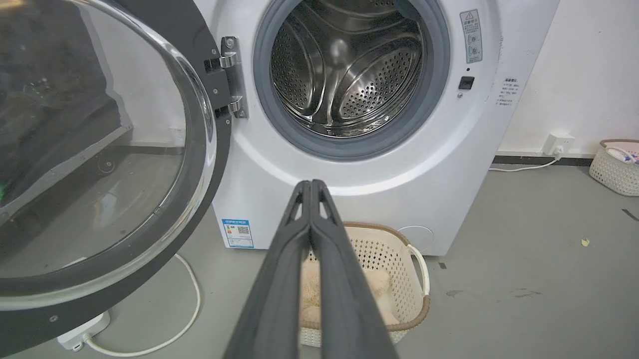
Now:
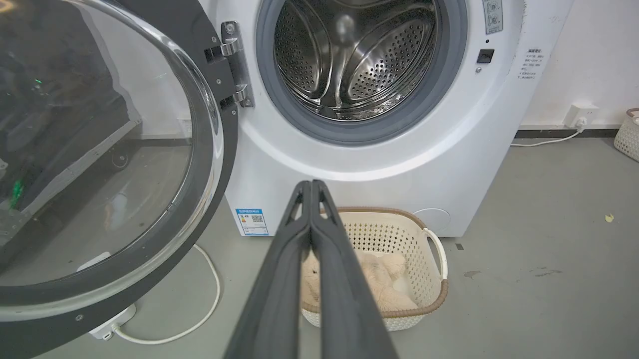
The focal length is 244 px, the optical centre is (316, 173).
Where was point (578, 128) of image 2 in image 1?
[555, 156]
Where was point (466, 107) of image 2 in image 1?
[448, 129]
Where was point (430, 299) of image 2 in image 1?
[412, 315]
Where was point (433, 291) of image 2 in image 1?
[415, 307]
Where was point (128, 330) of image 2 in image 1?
[100, 342]
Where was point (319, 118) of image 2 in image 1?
[311, 133]
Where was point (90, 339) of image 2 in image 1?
[59, 349]
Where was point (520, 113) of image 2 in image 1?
[498, 137]
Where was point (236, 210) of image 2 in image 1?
[223, 220]
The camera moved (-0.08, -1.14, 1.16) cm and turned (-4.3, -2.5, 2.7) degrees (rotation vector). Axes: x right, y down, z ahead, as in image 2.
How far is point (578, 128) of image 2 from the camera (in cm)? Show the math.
Match in image 1: (555, 156)
Lens distortion: too large to triangulate
Depth ≈ 94.4 cm
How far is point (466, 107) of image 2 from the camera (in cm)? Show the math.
Match in image 1: (448, 129)
Lens distortion: small
Without the rotation = (448, 129) rotated by (4.3, 2.5, -2.7) degrees = (462, 102)
Parallax in y = 102 - 107 = -5 px, too small to triangulate
Depth ≈ 43.9 cm
